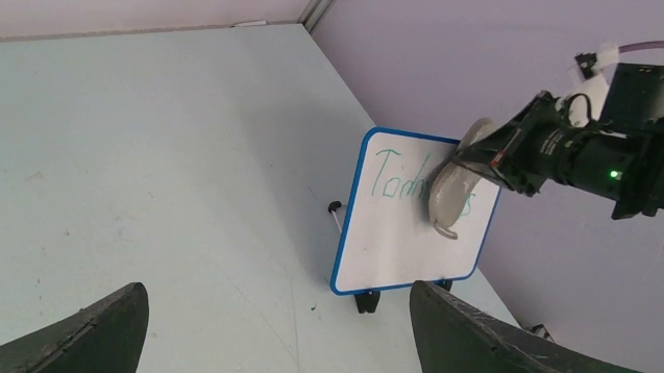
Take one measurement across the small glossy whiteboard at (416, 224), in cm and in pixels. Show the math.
Actual span: about 20.5 cm
Opposite edges: (402, 285), (437, 137)
Span in the image = sqrt((437 - 402)^2 + (285 - 137)^2) = 152 px
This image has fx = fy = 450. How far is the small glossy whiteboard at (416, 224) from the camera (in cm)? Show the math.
Distance from the camera = focal length * actual span / span in the image = 450 * 20.5 / 152 = 60.7 cm
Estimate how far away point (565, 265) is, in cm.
74.0
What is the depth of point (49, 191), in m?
0.459
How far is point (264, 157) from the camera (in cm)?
64.0
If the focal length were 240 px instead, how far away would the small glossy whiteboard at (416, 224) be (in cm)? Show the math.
Distance from the camera = focal length * actual span / span in the image = 240 * 20.5 / 152 = 32.4 cm
